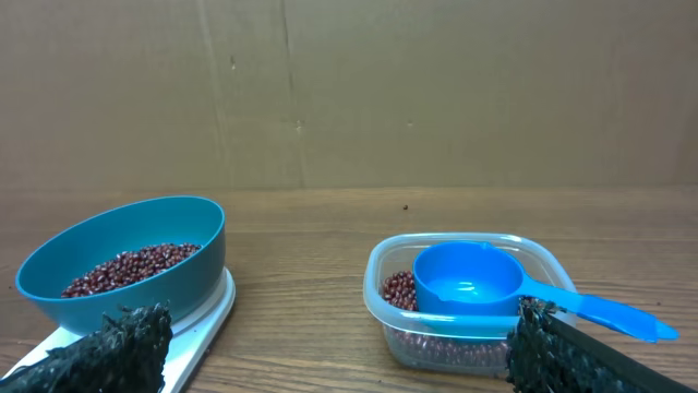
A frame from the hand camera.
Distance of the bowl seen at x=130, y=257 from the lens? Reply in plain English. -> In camera coordinates, the bowl seen at x=130, y=257 has a depth of 37.1 centimeters.
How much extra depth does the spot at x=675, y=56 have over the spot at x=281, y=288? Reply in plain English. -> The depth gap between the spot at x=281, y=288 and the farther spot at x=675, y=56 is 9.7 centimeters.
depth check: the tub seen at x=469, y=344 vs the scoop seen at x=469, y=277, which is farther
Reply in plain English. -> Of the tub seen at x=469, y=344 and the scoop seen at x=469, y=277, the one sitting further away is the scoop.
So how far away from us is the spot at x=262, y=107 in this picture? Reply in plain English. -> From the viewpoint of this photo, the spot at x=262, y=107 is 61.2 centimeters away.
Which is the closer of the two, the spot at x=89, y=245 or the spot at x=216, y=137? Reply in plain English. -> Between the spot at x=89, y=245 and the spot at x=216, y=137, the one more in the foreground is the spot at x=89, y=245.
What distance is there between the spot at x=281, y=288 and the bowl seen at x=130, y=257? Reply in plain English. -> Between the spot at x=281, y=288 and the bowl seen at x=130, y=257, the distance is 16.3 centimeters.
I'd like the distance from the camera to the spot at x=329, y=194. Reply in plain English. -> Looking through the camera, the spot at x=329, y=194 is about 62.5 centimeters away.
